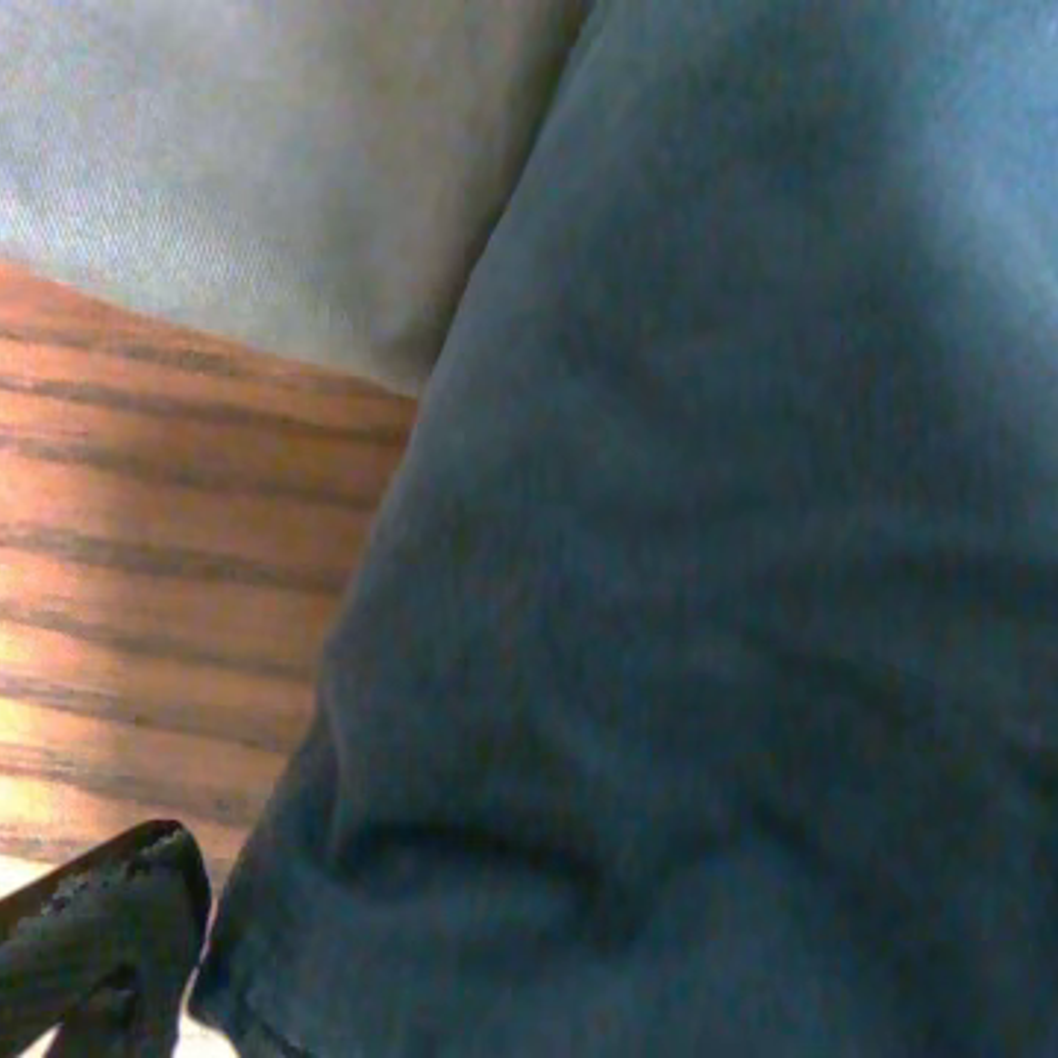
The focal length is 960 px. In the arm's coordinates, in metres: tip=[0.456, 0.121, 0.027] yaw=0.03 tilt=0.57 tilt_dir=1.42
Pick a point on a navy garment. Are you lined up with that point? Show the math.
Navy garment: at (988, 504)
Going straight down, the gripper lands at: (645, 861)
Offset right in the picture ≈ 0.036 m
Offset up in the picture ≈ 0.038 m
Picture right, in the arm's axes = (cos(yaw), sin(yaw)) = (cos(0.03), sin(0.03)) = (1.000, 0.030)
Picture up, in the arm's axes = (-sin(yaw), cos(yaw)) = (-0.030, 1.000)
Move = offset right × picture right + offset up × picture up = 0.036 × (1.000, 0.030) + 0.038 × (-0.030, 1.000) = (0.035, 0.039) m
New position = tip + move = (0.456, 0.121) + (0.035, 0.039) = (0.491, 0.160) m
Length of the move = √(0.035² + 0.039²) = 0.052 m
Lined up (within 0.02 m)? 0.052 ≥ 0.02, so no
